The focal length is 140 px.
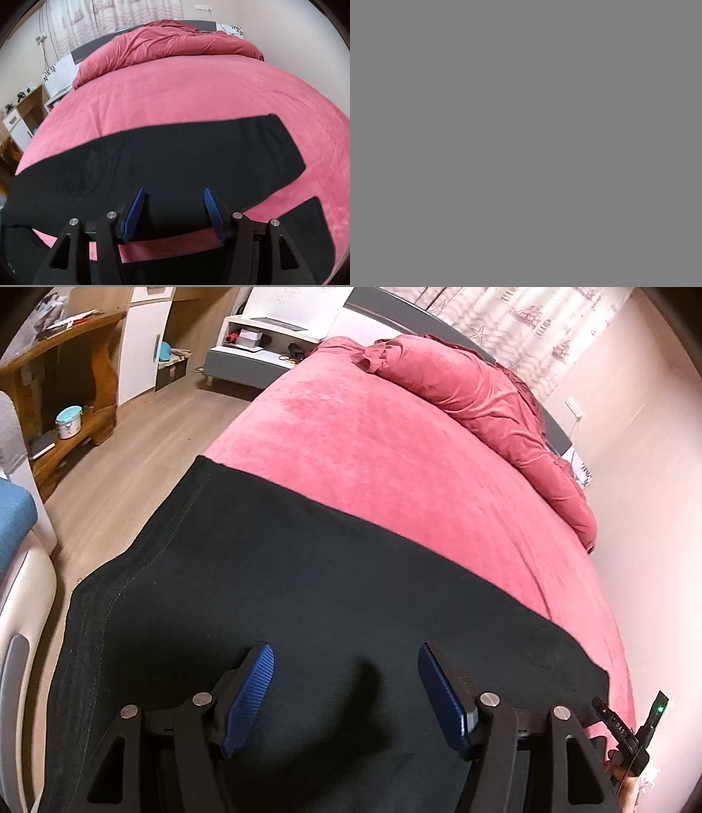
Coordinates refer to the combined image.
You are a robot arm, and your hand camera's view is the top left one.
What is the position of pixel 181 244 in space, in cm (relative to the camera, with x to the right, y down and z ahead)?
(0.8, 9.8, 12.3)

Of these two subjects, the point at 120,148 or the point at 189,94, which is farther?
the point at 189,94

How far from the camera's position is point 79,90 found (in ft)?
2.125

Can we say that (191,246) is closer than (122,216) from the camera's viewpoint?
No

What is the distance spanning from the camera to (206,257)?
106 millimetres

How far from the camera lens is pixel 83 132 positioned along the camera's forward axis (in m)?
0.292

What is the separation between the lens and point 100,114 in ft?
1.105

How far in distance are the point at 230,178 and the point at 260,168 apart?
0.171 ft

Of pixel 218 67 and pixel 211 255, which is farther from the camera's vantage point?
pixel 218 67

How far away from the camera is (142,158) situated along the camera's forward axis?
180 mm

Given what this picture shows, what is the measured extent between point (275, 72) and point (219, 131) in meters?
0.785

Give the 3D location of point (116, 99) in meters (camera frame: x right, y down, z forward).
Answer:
(-0.184, -0.172, 0.382)

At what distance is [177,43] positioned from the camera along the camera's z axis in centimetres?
71.5

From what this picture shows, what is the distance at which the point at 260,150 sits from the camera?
175mm

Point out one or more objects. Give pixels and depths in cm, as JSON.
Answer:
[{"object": "pillows", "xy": [166, 46], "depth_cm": 71.8}]

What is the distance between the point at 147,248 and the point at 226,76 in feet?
1.800

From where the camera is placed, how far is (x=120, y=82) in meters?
0.512

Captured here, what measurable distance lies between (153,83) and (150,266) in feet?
1.595
